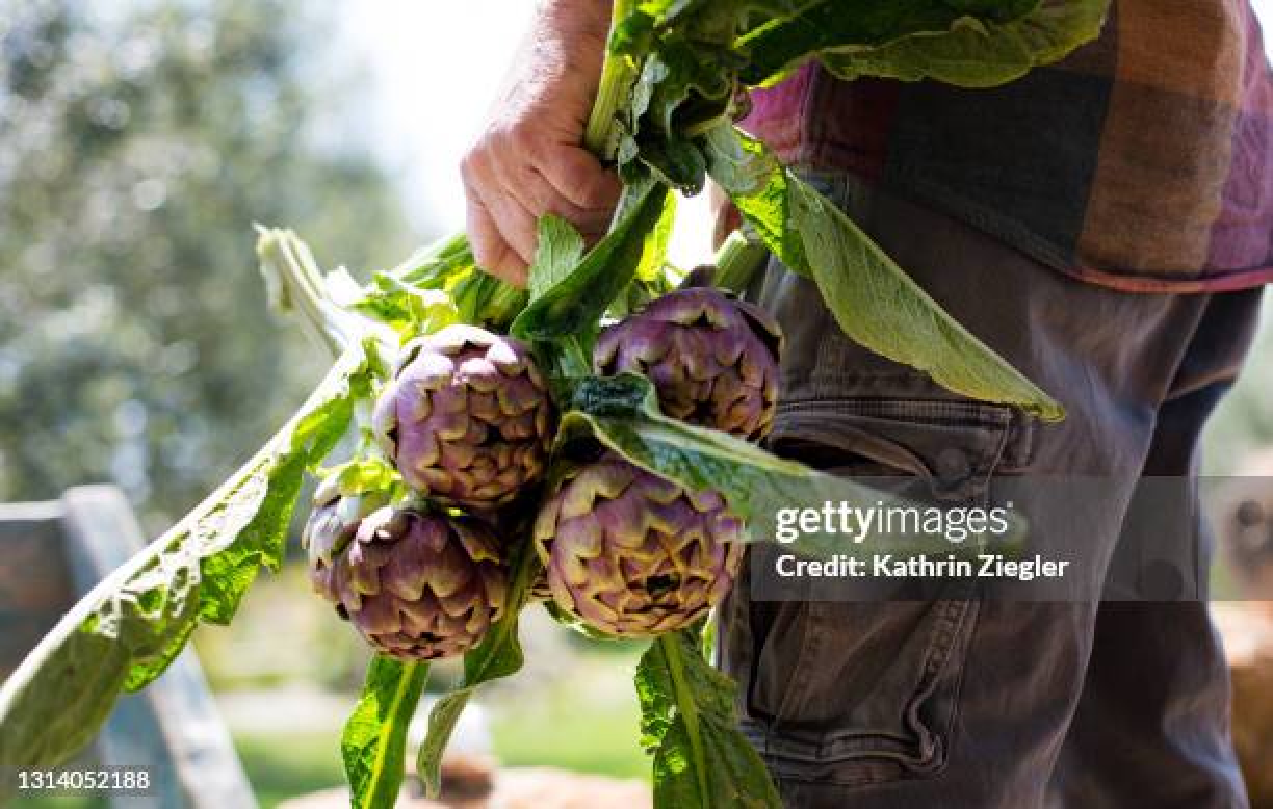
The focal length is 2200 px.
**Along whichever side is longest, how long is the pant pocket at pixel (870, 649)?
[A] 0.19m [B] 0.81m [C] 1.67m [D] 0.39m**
A

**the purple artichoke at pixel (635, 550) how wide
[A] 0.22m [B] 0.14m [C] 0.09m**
C

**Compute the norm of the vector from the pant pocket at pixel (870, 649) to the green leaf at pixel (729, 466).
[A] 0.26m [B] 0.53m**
A

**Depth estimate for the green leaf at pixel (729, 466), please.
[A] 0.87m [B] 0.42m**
A

